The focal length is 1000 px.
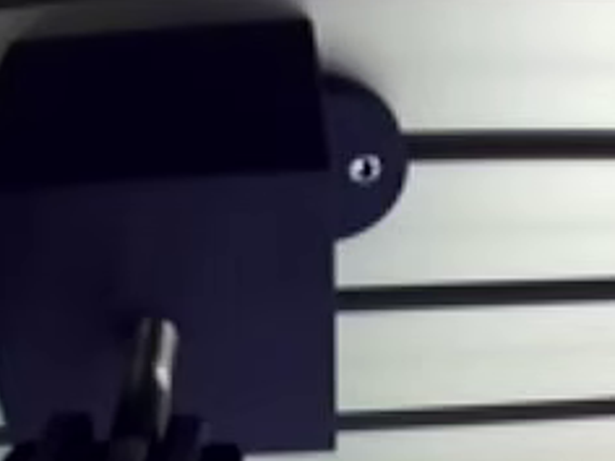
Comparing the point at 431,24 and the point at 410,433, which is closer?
the point at 431,24

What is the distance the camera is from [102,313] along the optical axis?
0.198 meters

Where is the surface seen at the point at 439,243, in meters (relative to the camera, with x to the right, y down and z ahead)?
(0.037, 0.003, 0.277)

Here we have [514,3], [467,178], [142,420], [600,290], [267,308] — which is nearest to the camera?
[142,420]

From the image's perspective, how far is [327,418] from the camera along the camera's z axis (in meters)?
0.214

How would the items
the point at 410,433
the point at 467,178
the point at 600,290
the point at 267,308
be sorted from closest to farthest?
1. the point at 267,308
2. the point at 467,178
3. the point at 600,290
4. the point at 410,433

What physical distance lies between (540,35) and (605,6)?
18mm

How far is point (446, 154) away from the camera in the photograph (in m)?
0.264

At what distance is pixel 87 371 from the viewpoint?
0.671 feet

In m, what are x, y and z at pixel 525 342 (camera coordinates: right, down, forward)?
(0.066, 0.034, 0.299)

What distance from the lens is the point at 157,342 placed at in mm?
194

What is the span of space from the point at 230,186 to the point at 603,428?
194 millimetres

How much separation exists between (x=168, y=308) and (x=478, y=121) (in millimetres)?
102

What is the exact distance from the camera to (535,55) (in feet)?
0.805

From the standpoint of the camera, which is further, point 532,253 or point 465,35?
point 532,253

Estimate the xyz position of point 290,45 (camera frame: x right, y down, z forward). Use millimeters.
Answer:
(-4, -42, 224)

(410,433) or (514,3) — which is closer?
(514,3)

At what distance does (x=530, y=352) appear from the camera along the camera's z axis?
0.991ft

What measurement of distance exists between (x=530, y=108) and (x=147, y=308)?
11.5 cm

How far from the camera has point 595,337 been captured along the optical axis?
299 millimetres

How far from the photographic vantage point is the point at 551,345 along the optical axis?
301 millimetres

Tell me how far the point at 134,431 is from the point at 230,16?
0.108 m

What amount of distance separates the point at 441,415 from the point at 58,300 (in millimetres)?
164
